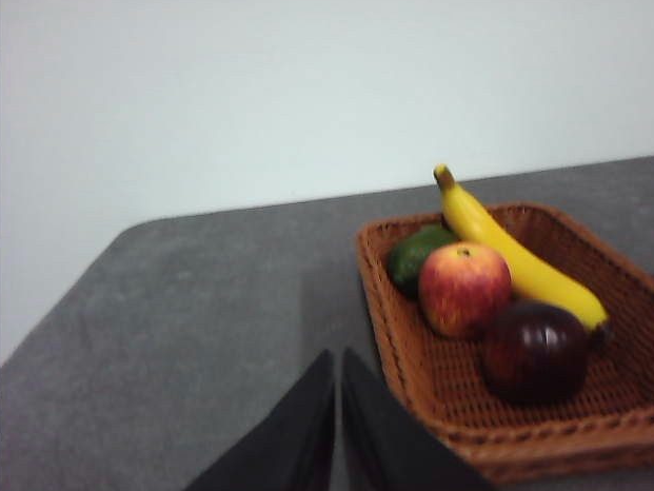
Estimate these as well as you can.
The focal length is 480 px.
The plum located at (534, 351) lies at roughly 27.6 cm from the camera.
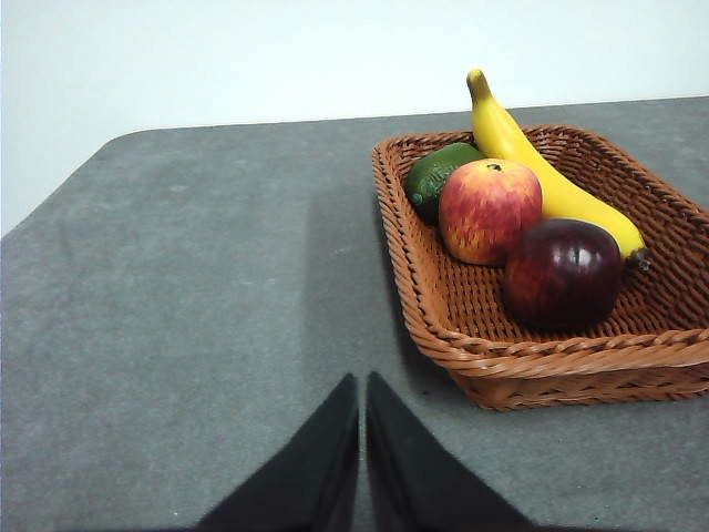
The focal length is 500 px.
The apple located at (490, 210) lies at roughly 32.2 cm from the camera.
